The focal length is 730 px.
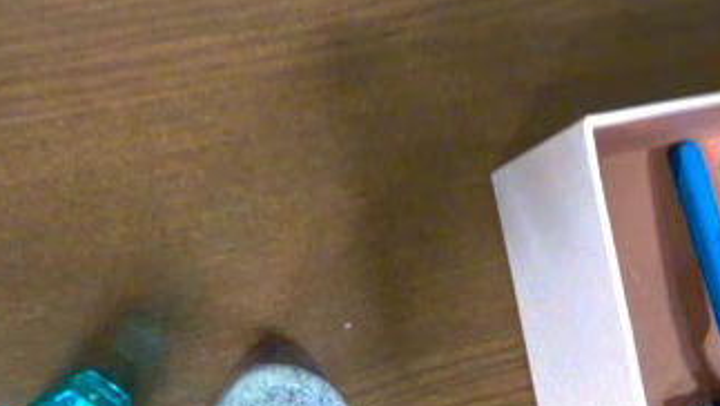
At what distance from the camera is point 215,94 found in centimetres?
31.0

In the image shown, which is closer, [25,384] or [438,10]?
[25,384]

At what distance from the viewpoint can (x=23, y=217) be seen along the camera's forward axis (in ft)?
0.96

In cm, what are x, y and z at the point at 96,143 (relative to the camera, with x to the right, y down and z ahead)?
(-11.2, -2.5, 30.1)

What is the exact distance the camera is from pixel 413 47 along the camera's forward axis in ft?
1.05

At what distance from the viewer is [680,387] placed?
30.8 centimetres

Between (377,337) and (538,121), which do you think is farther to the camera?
(538,121)

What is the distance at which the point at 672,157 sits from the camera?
1.031 ft

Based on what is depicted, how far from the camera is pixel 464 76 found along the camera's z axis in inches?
12.65

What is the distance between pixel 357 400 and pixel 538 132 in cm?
13.7

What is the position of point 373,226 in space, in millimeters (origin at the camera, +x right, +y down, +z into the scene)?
(5, 10, 307)

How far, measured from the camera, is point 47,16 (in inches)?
12.12

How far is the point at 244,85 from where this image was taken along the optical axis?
311mm

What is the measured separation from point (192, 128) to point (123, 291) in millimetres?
75

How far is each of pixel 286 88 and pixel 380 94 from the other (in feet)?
0.13

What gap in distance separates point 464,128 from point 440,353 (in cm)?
9.6

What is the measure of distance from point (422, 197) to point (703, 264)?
0.379 ft

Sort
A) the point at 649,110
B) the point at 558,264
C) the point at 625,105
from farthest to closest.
the point at 625,105 → the point at 558,264 → the point at 649,110

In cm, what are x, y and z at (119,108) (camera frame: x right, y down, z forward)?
(-10.4, -4.1, 30.4)

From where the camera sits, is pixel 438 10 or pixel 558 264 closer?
pixel 558 264

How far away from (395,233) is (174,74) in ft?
0.38

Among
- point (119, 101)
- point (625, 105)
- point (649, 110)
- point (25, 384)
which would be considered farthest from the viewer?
point (625, 105)

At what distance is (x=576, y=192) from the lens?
0.762ft
